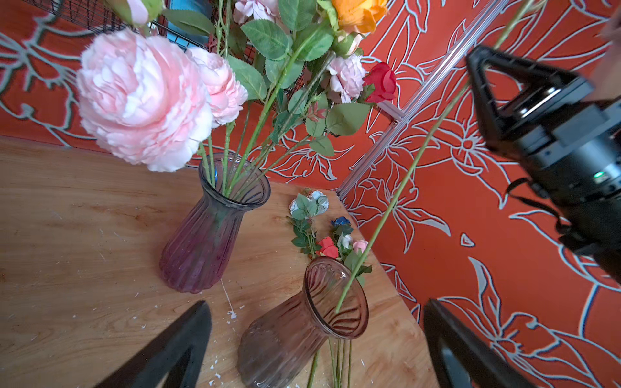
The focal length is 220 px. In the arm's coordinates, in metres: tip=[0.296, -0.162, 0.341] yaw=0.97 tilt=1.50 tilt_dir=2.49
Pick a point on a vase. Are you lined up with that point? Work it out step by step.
Vase: at (285, 336)
Where the gripper would land if lowered straight down: below the image
Offset right in the image ≈ 0.086 m
Offset up in the image ≈ 0.095 m
Image right, in the arm's axes = (cos(yaw), sin(yaw)) = (cos(0.97), sin(0.97)) = (0.565, 0.825)
Image up, in the arm's axes = (-sin(yaw), cos(yaw)) = (-0.825, 0.565)
Move = offset right · image right + offset up · image up = 0.086 · (0.565, 0.825) + 0.095 · (-0.825, 0.565) = (-0.030, 0.125) m
Target = tip + move = (0.296, -0.162) + (-0.030, 0.125) = (0.266, -0.037) m
Distance to move = √((-0.030)² + 0.125²) = 0.129 m
Lined up (within 0.02 m)? 0.129 ≥ 0.02, so no
